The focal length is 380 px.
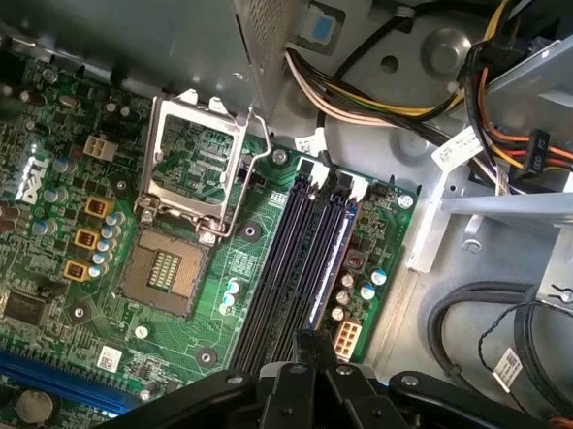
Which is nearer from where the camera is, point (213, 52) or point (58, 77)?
point (213, 52)

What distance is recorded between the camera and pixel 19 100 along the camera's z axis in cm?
20.4

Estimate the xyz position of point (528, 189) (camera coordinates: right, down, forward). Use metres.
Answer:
(0.119, -0.012, 0.187)

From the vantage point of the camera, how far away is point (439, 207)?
0.694ft

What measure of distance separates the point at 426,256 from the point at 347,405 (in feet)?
0.45

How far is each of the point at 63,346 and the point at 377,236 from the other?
185mm

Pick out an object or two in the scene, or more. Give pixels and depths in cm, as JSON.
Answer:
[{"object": "ram", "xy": [333, 262], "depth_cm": 18.3}]

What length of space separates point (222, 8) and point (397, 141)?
0.15 meters

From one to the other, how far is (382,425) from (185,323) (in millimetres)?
150

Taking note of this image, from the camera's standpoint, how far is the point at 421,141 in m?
0.22

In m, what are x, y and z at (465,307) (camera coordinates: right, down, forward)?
(0.106, 0.055, 0.224)

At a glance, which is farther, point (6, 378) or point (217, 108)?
point (6, 378)

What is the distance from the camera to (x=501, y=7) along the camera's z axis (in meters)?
0.18

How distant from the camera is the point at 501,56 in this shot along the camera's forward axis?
151mm

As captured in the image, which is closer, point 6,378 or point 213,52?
point 213,52

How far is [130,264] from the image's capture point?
0.677ft

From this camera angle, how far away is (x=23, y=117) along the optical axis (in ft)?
0.68

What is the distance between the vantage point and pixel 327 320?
8.05 inches
